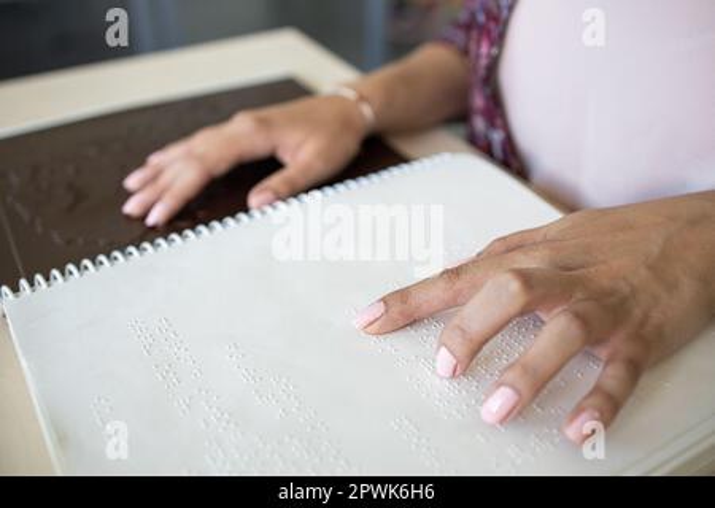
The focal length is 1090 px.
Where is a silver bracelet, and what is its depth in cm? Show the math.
Location: (358, 102)
Opposite edges: (336, 86), (375, 119)
Span in pixels = √((375 − 336)² + (119 − 86)²) = 51 px
Real span ≈ 5.0 cm
Distance from the camera = focal length × real span ÷ span in pixels = 1090 × 5.0 ÷ 51 = 106.9 cm
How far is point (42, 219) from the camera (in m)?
0.928
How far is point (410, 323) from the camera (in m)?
0.790
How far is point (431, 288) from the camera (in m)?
0.787
